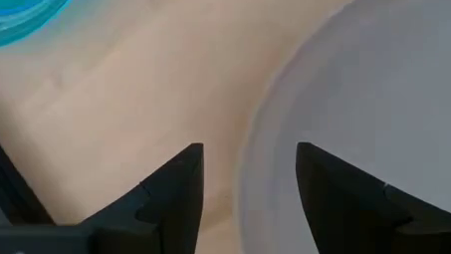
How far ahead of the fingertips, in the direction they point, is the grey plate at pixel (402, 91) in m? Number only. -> 0.029
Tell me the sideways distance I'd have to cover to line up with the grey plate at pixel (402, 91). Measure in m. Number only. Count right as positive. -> 0.065
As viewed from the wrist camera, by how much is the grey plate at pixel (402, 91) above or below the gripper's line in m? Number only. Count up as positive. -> 0.016
